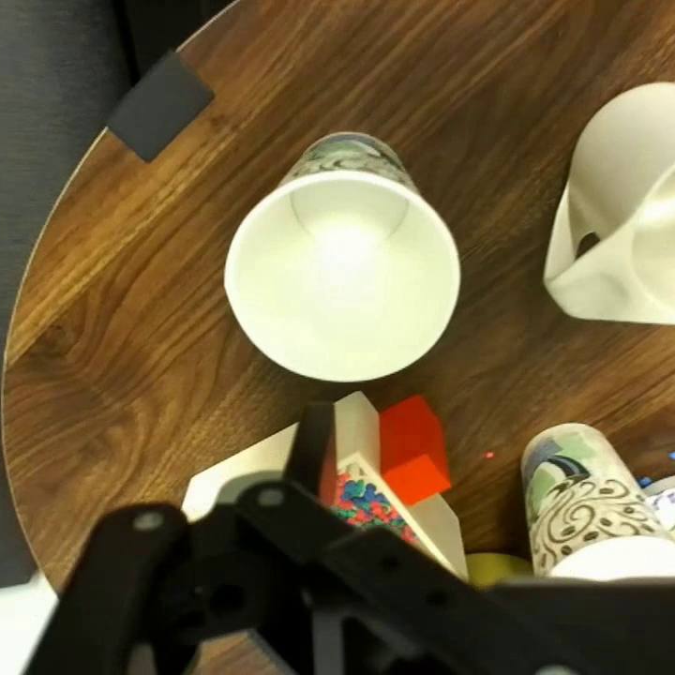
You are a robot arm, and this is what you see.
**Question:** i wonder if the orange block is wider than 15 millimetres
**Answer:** yes

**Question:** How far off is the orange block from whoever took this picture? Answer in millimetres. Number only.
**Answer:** 390

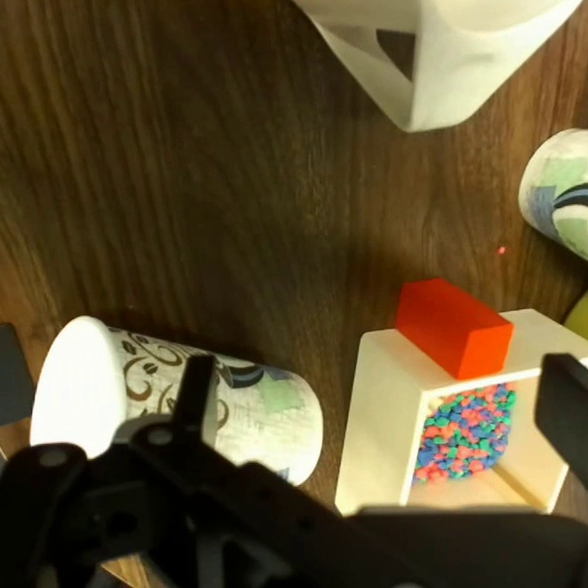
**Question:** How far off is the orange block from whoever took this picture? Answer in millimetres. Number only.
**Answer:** 311

